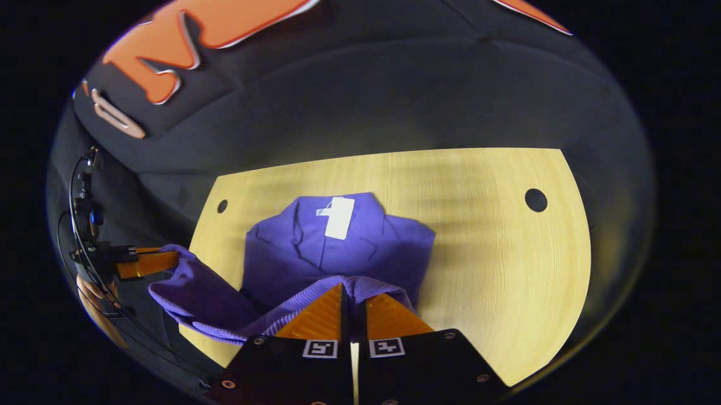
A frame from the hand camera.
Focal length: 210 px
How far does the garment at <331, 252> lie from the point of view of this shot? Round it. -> about 37cm
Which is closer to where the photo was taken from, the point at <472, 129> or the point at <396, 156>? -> the point at <472, 129>
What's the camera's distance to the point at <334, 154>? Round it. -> about 47cm
